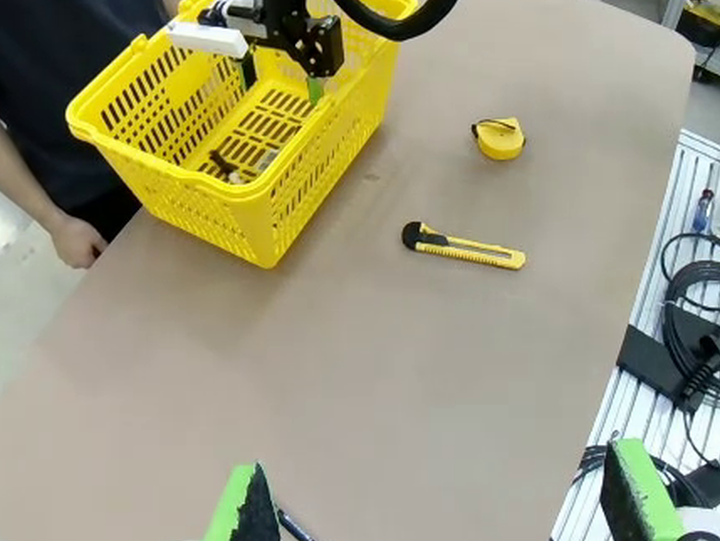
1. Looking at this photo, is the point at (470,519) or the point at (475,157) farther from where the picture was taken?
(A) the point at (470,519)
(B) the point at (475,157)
B
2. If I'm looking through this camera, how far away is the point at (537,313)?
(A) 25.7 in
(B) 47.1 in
A
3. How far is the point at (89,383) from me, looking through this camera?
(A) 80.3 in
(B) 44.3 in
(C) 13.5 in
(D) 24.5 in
D
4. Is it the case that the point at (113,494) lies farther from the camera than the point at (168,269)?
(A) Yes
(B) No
B
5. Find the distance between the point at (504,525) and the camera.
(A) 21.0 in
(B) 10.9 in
A
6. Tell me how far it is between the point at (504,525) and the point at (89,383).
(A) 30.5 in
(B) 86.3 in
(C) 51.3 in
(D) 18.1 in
D
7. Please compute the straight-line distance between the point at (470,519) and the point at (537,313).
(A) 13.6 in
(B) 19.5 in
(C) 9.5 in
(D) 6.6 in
C
